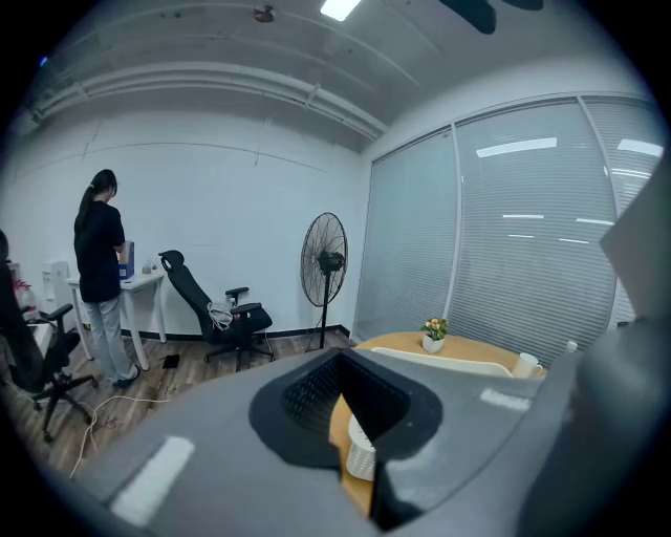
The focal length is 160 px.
Of the spot at [296, 232] and the spot at [347, 334], the one sitting further away is the spot at [347, 334].
Measured from the camera, the spot at [452, 317] is 3 ft away.
The z-distance from the camera to the spot at [242, 233] is 5 ft.
The spot at [265, 162] appears at a camera distance of 5 ft.
The picture puts the spot at [374, 159] at a depth of 5 ft.
